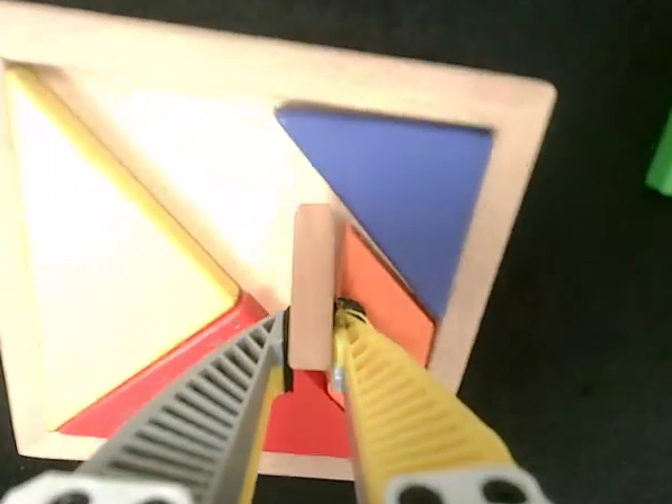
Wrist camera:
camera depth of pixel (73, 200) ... 12 cm
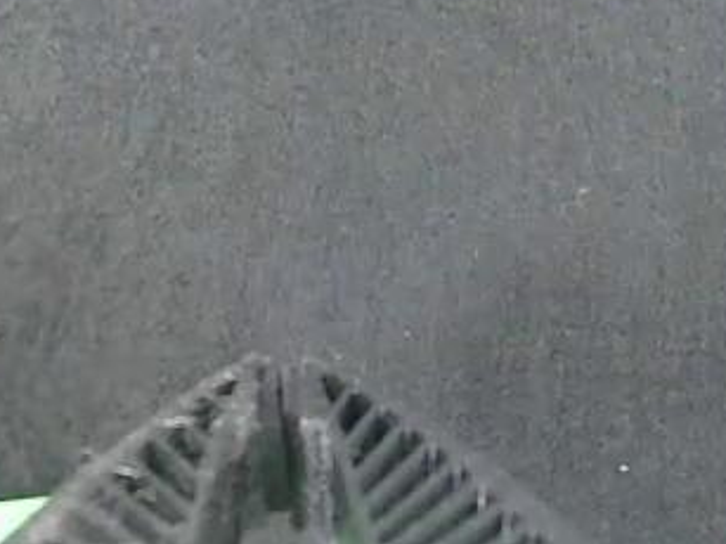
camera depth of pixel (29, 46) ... 18 cm
